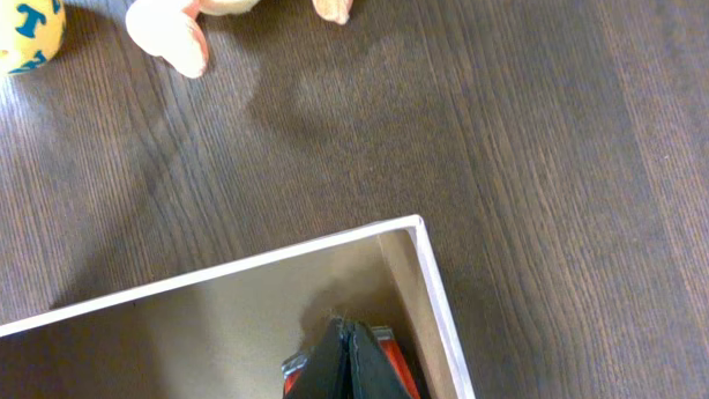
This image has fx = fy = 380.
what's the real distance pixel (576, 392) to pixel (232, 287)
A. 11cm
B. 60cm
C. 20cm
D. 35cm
C. 20cm
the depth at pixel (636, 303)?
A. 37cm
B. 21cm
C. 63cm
B. 21cm
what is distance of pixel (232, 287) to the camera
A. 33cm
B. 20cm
B. 20cm
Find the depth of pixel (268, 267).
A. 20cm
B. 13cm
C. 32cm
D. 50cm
A. 20cm
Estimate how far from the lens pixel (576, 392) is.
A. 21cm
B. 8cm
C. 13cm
A. 21cm
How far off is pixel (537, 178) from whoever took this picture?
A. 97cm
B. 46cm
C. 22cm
C. 22cm
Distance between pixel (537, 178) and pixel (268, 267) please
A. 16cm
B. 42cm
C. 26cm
A. 16cm
